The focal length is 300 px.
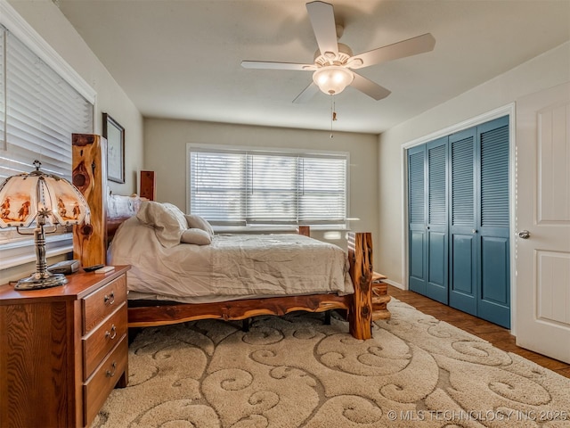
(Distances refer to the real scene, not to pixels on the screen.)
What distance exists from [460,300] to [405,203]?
5.03 ft

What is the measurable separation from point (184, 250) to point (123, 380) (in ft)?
2.90

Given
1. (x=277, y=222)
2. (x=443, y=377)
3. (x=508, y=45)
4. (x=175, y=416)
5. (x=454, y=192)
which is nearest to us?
(x=175, y=416)

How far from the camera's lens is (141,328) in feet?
8.87

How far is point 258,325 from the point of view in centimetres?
278

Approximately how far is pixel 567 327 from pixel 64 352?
122 inches

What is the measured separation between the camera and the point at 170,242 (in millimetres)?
2320

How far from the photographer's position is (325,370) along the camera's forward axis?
2.00 meters

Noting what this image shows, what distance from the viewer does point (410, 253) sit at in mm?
4387

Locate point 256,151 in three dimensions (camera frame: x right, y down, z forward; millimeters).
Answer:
(-430, -962, 4598)

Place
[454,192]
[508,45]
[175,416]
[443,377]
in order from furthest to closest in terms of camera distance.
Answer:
1. [454,192]
2. [508,45]
3. [443,377]
4. [175,416]

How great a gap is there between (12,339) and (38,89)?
4.71 feet

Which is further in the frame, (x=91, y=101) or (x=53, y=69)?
(x=91, y=101)

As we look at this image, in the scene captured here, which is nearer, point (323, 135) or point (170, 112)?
point (170, 112)

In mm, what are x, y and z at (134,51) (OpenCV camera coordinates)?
(-1255, -1351, 2494)

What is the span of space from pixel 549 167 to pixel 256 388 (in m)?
2.65

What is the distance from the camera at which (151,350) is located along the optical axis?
2293 millimetres

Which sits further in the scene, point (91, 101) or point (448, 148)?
point (448, 148)

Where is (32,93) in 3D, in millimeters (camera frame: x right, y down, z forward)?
(-1467, -701, 1743)

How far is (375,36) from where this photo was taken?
2.25 meters

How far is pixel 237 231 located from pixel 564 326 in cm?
360

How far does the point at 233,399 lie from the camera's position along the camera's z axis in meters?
1.69

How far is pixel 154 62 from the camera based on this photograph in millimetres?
2689
